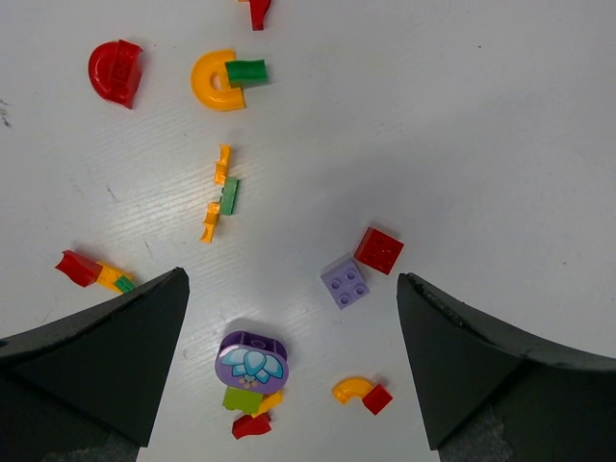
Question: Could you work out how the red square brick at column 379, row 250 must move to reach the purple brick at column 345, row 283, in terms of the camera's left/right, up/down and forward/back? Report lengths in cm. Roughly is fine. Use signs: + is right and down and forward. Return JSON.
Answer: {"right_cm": -3, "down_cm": 3, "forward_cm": 0}

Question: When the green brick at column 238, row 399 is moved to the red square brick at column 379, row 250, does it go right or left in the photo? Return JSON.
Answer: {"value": "right"}

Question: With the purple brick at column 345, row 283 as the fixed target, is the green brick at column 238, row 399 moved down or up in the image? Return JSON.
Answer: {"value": "up"}

